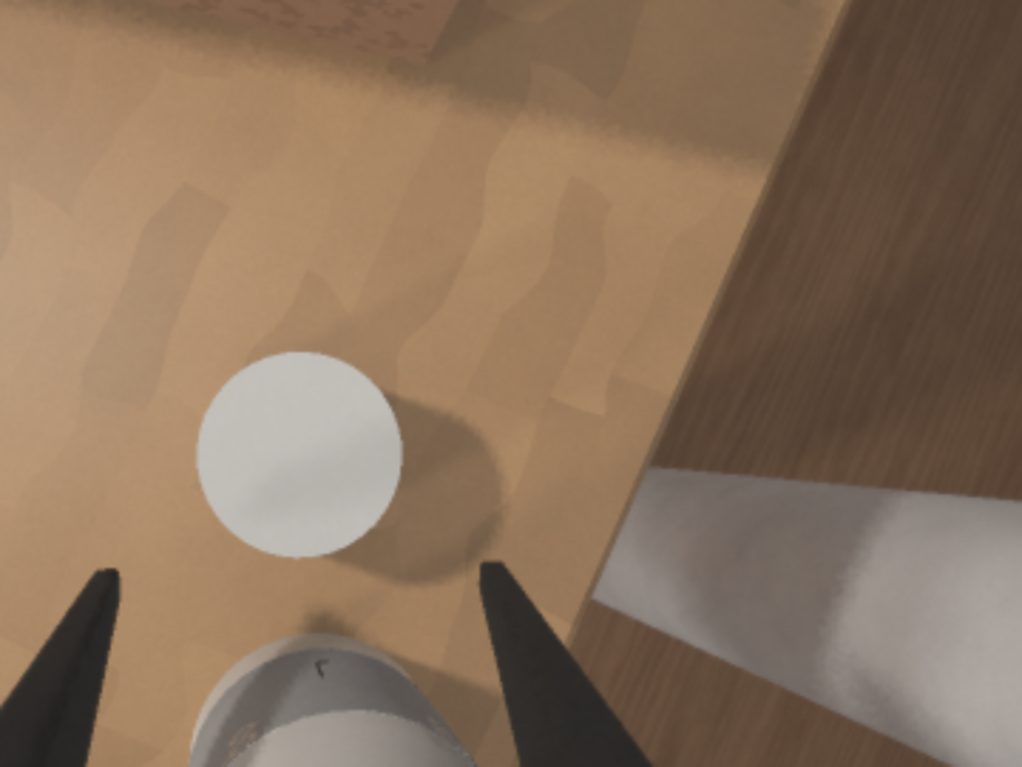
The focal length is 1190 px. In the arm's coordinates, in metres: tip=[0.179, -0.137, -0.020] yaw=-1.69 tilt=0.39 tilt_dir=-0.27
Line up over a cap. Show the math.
Cap: pixel (299, 455)
Where the gripper would land: (284, 546)
Gap right in the image ≈ 0.001 m
Gap up in the image ≈ 0.017 m
Image right, in the arm's axes = (cos(yaw), sin(yaw)) = (cos(-1.69), sin(-1.69)) = (-0.119, -0.993)
Image up, in the arm's axes = (-sin(yaw), cos(yaw)) = (0.993, -0.119)
Move = gap right * image right + gap up * image up = 0.001 * (-0.119, -0.993) + 0.017 * (0.993, -0.119) = (0.017, -0.003) m
Goal = tip + move = (0.179, -0.137) + (0.017, -0.003) = (0.196, -0.140) m
Distance to move = sqrt(0.017^2 + (-0.003)^2) = 0.017 m
Lined up before moving (within 0.02 m)? 0.017 < 0.02, so yes
